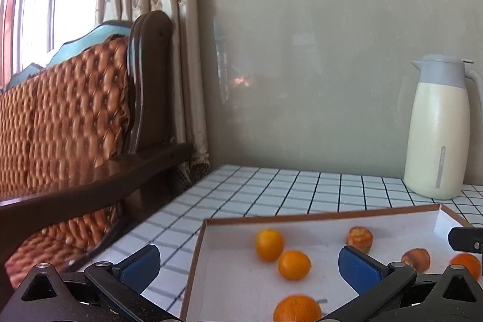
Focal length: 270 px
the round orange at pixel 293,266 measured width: 3.5 centimeters
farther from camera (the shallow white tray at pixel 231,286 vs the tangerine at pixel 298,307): the shallow white tray
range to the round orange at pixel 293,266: 26.9 centimeters
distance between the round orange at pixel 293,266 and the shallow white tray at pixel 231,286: 6.9 centimeters
